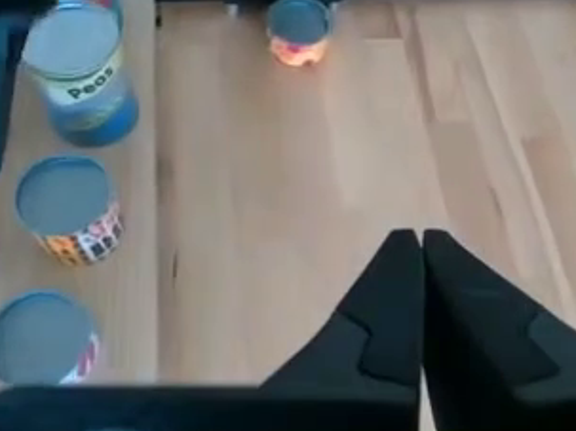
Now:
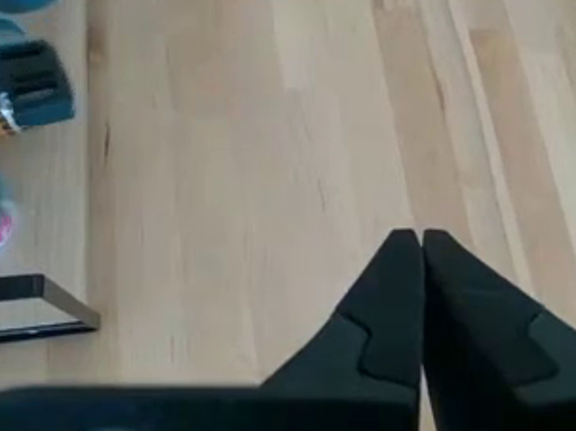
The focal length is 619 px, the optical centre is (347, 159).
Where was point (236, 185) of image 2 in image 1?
[300, 304]
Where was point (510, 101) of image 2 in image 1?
[568, 208]
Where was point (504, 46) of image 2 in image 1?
[557, 153]
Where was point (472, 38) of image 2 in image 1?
[524, 147]
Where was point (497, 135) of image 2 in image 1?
[557, 244]
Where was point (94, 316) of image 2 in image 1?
out of view
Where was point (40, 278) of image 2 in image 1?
hidden
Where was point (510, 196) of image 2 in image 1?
out of view
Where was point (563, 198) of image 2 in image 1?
out of view
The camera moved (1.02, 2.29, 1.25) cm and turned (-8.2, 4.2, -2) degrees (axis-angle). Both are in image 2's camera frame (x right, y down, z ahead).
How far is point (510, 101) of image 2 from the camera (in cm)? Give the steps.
Same point in image 1: (568, 208)
Lens distortion: small
Without the rotation = (568, 208) rotated by (8.2, -4.2, 2) degrees = (517, 126)
Shift in y = 126 - 101 = 25 px
Pixels from centre = 126 - 159 = -33 px
Depth = (focal length * move down - pixels from centre * move ahead) / shift = (619 * 2.29 - (-33) * 1.25) / 25 = (1417.51 - (-41.25)) / 25 = 1458.76 / 25 = 58.4 cm
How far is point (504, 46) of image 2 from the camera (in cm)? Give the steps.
Same point in image 1: (557, 153)
Lens distortion: small
Without the rotation = (557, 153) rotated by (8.2, -4.2, 2) degrees = (511, 71)
Shift in y = 71 - 46 = 25 px
Pixels from centre = 71 - 159 = -88 px
Depth = (focal length * move down - pixels from centre * move ahead) / shift = (619 * 2.29 - (-88) * 1.25) / 25 = (1417.51 - (-110)) / 25 = 1527.51 / 25 = 61.1 cm
